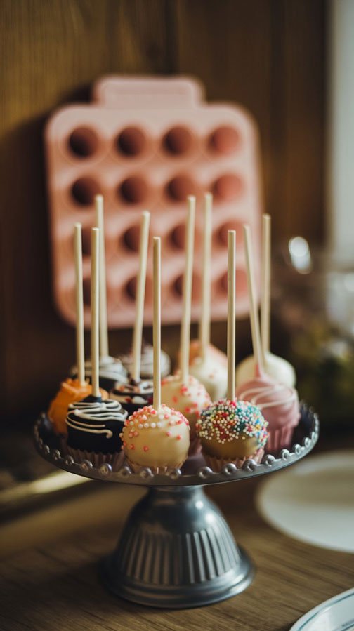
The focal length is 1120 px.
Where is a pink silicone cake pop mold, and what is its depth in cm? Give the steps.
Location: (153, 185)
Edge pixels: (128, 324), (172, 82)
Span in pixels = √((172 - 128)² + (324 - 82)²) = 246 px
True span ≈ 20.2 cm
Distance = focal length · true span / span in pixels = 1120 · 20.2 / 246 = 92.0 cm
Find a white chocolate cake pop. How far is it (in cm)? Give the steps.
Location: (156, 420)
Edge pixels: (156, 236), (156, 472)
Span in pixels = 472 - 236 = 236 px
True span ≈ 14.2 cm
Distance = focal length · true span / span in pixels = 1120 · 14.2 / 236 = 67.4 cm
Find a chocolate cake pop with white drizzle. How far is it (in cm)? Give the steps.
Location: (95, 411)
Edge pixels: (93, 228), (97, 466)
Span in pixels = √((97 - 93)² + (466 - 228)²) = 238 px
True span ≈ 14.7 cm
Distance = focal length · true span / span in pixels = 1120 · 14.7 / 238 = 69.2 cm
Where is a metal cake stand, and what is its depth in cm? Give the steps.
Location: (180, 527)
Edge pixels: (102, 565), (317, 439)
Span in pixels = √((317 - 102)² + (565 - 439)²) = 249 px
True span ≈ 16.3 cm
Distance = focal length · true span / span in pixels = 1120 · 16.3 / 249 = 73.3 cm
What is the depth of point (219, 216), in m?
0.951
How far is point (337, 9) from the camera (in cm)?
105.7
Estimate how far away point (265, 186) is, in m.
1.050
